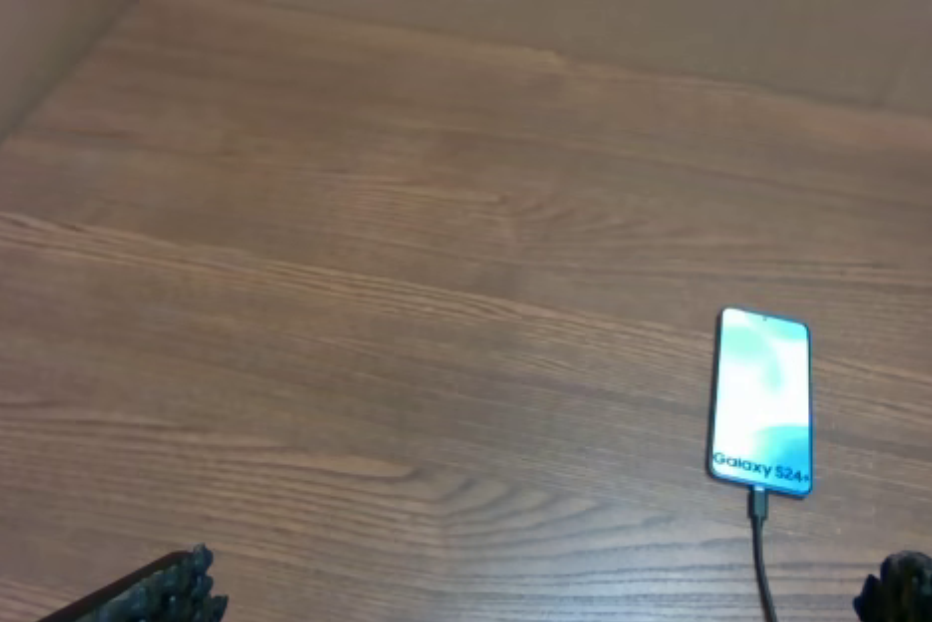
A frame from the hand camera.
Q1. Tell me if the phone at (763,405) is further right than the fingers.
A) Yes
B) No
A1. A)

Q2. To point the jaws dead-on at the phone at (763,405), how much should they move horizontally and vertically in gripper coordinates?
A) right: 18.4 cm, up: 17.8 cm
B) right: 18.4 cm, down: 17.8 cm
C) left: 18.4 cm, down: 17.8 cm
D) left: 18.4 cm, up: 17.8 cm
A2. B)

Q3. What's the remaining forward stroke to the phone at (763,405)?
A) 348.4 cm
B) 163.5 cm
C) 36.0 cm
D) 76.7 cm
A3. C)

